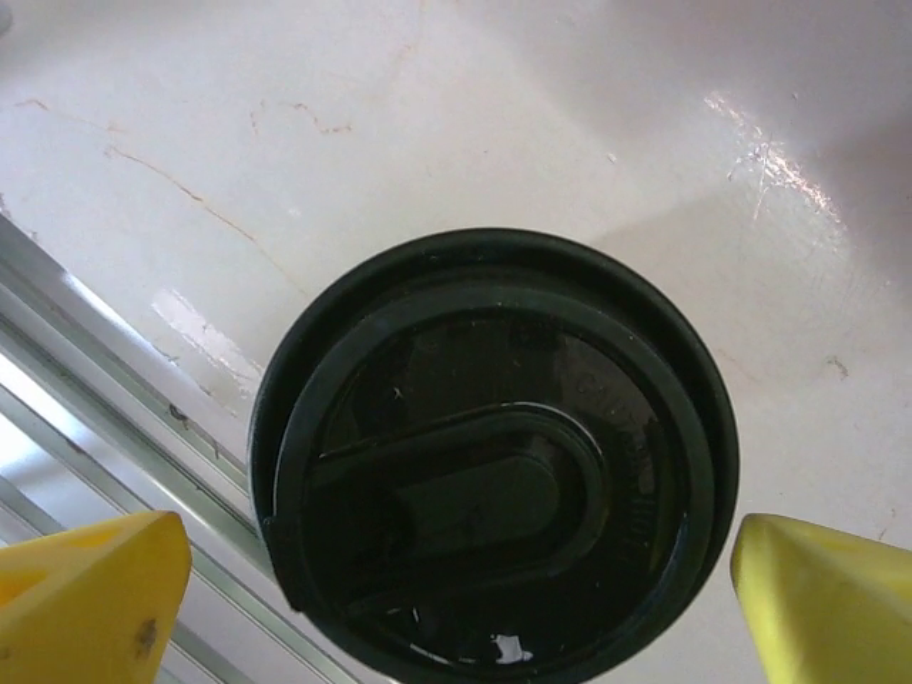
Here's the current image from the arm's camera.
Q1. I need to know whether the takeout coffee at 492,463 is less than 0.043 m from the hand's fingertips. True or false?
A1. True.

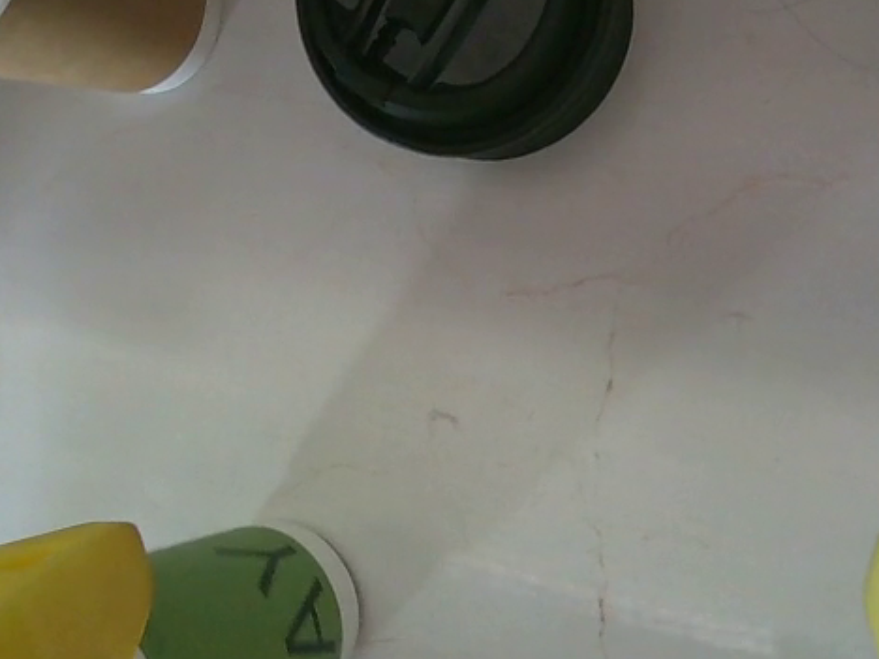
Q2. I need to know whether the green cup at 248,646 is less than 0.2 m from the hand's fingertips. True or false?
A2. True.

